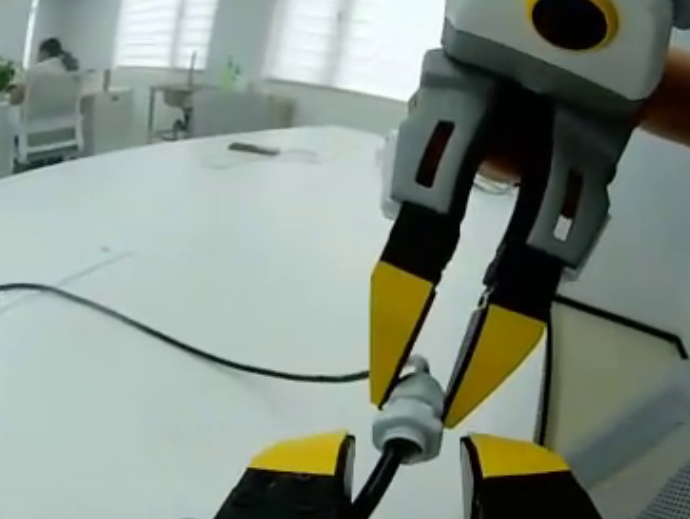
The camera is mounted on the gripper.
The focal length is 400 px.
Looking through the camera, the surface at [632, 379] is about 161 centimetres away.
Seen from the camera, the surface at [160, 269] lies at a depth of 53 centimetres.
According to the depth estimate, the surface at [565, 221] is 13 centimetres from the camera.
